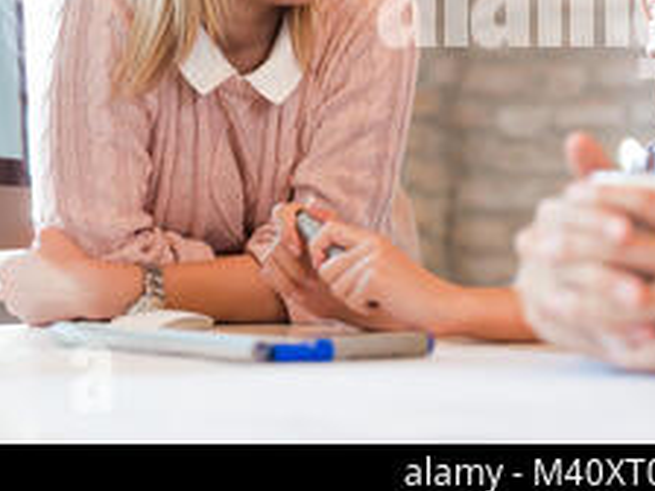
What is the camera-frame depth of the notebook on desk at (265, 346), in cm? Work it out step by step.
Edge pixels: (56, 339), (430, 351)
Actual span across the view ≈ 26.8 cm
Span in pixels = √((430 - 56)² + (351 - 339)²) = 374 px
Focal length ≈ 1480 px
Depth = focal length · actual span / span in pixels = 1480 · 26.8 / 374 = 106.1 cm
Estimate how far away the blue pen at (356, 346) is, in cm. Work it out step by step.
Edge pixels: (261, 350), (434, 343)
Actual span across the view ≈ 12.3 cm
Span in pixels = √((434 - 261)² + (350 - 343)²) = 173 px
Depth = focal length · actual span / span in pixels = 1480 · 12.3 / 173 = 105.2 cm
